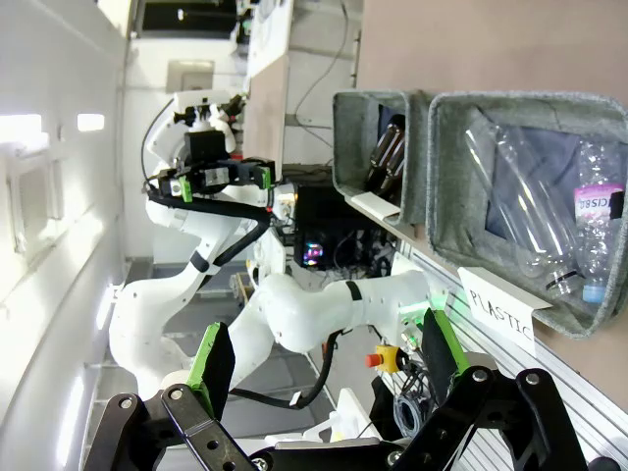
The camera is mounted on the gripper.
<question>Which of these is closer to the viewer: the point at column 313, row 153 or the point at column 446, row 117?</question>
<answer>point at column 446, row 117</answer>
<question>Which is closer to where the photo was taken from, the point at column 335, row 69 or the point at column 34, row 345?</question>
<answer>point at column 335, row 69</answer>
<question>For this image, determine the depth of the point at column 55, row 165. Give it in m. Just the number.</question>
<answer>2.78</answer>
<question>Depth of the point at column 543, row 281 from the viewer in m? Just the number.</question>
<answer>0.37</answer>
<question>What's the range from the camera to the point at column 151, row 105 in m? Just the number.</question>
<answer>4.82</answer>
